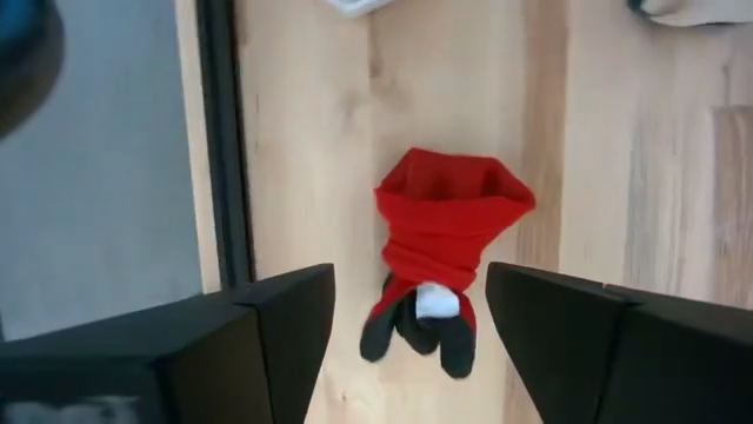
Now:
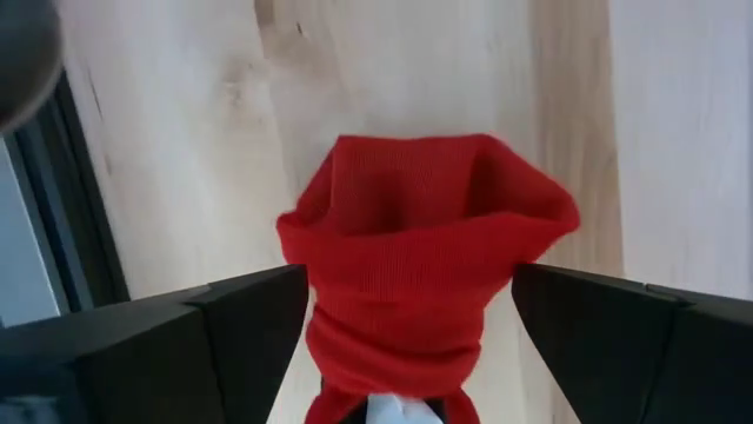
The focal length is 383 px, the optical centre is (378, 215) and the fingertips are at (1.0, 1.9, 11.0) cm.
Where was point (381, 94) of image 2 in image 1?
[437, 125]
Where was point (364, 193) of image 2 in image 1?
[430, 179]
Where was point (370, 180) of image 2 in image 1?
[429, 174]
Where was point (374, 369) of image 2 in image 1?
[425, 268]
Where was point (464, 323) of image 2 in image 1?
[470, 253]
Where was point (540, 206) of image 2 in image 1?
[517, 196]
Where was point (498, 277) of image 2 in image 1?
[492, 229]
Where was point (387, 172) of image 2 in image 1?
[439, 171]
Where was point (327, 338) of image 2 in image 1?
[397, 253]
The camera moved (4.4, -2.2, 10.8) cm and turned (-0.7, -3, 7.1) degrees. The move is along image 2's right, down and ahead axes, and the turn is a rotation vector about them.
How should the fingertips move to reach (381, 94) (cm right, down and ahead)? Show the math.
Same point in image 1: (437, 125)
Lens distortion: small
With the camera's turn undone = (437, 125) rotated by (0.7, 3, -7.1) degrees = (446, 111)
Disparity in x = 446 - 381 = 65 px
Pixels from centre = 446 - 378 = 68 px
Depth = (focal length * move right - pixels from centre * move ahead) / disparity = (383 * 4.4 - 68 * 10.8) / 65 = (1685.2 - 734.4) / 65 = 950.8 / 65 = 14.6 cm
Right of the camera = (x - centre x) * depth / focal length = (381 - 378) * 14.6 / 383 = 0.1 cm
Down from the camera = (y - centre y) * depth / focal length = (94 - 215) * 14.6 / 383 = -4.6 cm
From the fingertips = (right, down, depth) - fingertips = (0.1, -4.6, 14.6) - (1.0, 1.9, 11.0) = (-0.9, -6.5, 3.6) cm
If I closed now, would that point be between the fingertips? no
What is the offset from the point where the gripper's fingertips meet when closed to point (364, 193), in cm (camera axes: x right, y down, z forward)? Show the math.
Same point in image 1: (430, 179)
Lens distortion: small
With the camera's turn undone = (430, 179) rotated by (0.7, 3, -7.1) degrees = (445, 167)
Disparity in x = 445 - 364 = 81 px
Pixels from centre = 445 - 378 = 67 px
Depth = (focal length * move right - pixels from centre * move ahead) / disparity = (383 * 4.4 - 67 * 10.8) / 81 = (1685.2 - 723.6) / 81 = 961.6 / 81 = 11.9 cm
Right of the camera = (x - centre x) * depth / focal length = (364 - 378) * 11.9 / 383 = -0.4 cm
Down from the camera = (y - centre y) * depth / focal length = (193 - 215) * 11.9 / 383 = -0.7 cm
From the fingertips = (right, down, depth) - fingertips = (-0.4, -0.7, 11.9) - (1.0, 1.9, 11.0) = (-1.4, -2.6, 0.9) cm
If I closed now, would that point be between the fingertips? no
